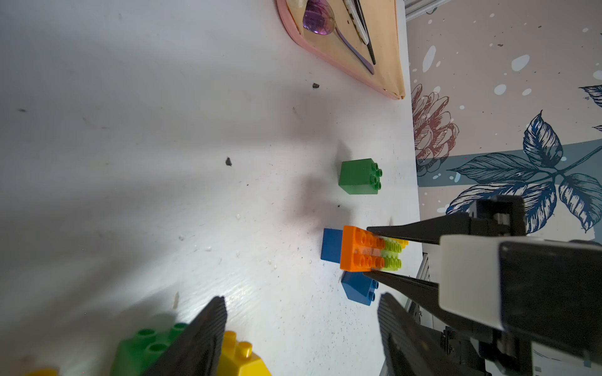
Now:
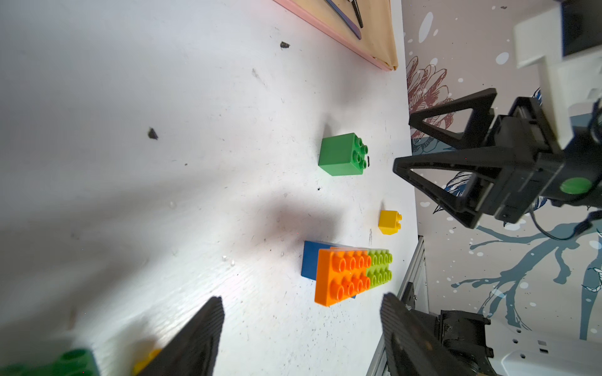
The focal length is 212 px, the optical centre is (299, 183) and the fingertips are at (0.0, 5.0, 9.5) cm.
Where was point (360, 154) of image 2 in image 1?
[376, 177]
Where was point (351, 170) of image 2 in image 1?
[367, 190]
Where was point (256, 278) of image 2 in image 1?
[291, 280]
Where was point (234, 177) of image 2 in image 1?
[278, 195]
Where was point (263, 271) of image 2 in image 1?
[296, 275]
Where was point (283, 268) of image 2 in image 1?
[311, 274]
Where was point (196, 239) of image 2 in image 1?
[251, 244]
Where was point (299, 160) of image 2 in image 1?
[325, 181]
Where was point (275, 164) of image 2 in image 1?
[307, 184]
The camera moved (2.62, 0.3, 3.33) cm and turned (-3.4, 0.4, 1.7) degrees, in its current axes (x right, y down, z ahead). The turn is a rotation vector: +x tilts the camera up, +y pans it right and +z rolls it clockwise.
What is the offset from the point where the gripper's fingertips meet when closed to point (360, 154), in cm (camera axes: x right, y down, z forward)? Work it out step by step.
In image 1: (376, 177)
Lens distortion: small
Without the rotation = (376, 177) rotated by (3.4, -0.4, -1.7) degrees = (374, 162)
Disparity in x = 374 − 360 = 14 px
Pixels from centre = 374 − 299 = 75 px
Depth = (focal length × move right − pixels from centre × move ahead) / disparity = (212 × 2.62 − 75 × 3.33) / 14 = (555.44 − 249.75) / 14 = 305.69 / 14 = 21.8 cm
Right of the camera = (x − centre x) × depth / focal length = (360 − 299) × 21.8 / 212 = 6.3 cm
Down from the camera = (y − centre y) × depth / focal length = (154 − 183) × 21.8 / 212 = -3.0 cm
From the fingertips = (right, down, depth) − fingertips = (6.3, -3.0, 21.8) − (0.0, 5.0, 9.5) = (6.3, -8.0, 12.3) cm
If I closed now, would that point be between the fingertips? no
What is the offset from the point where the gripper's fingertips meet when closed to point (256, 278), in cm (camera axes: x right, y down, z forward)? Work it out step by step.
In image 1: (291, 280)
Lens distortion: small
Without the rotation = (291, 280) rotated by (3.4, -0.4, -1.7) degrees = (292, 265)
Disparity in x = 292 − 256 = 36 px
Pixels from centre = 292 − 299 = -7 px
Depth = (focal length × move right − pixels from centre × move ahead) / disparity = (212 × 2.62 − (-7) × 3.33) / 36 = (555.44 − (-23.31)) / 36 = 578.75 / 36 = 16.1 cm
Right of the camera ≈ -3.3 cm
Down from the camera ≈ 6.7 cm
From the fingertips = (right, down, depth) − fingertips = (-3.3, 6.7, 16.1) − (0.0, 5.0, 9.5) = (-3.3, 1.7, 6.6) cm
If I closed now, would that point be between the fingertips? no
